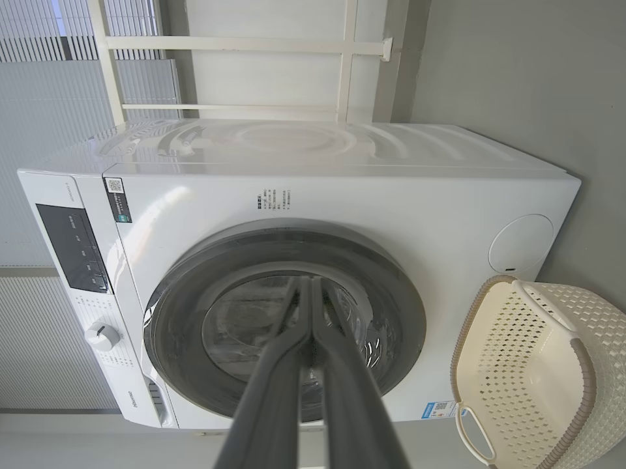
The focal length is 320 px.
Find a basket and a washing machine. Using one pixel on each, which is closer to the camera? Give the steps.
Basket: at (558, 376), depth ≈ 49.8 cm
Washing machine: at (193, 210), depth ≈ 41.7 cm
Compare the depths: 41.7 < 49.8
Closer to the camera: washing machine
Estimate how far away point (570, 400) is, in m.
0.471
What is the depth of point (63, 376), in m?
1.737
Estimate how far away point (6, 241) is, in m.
1.320
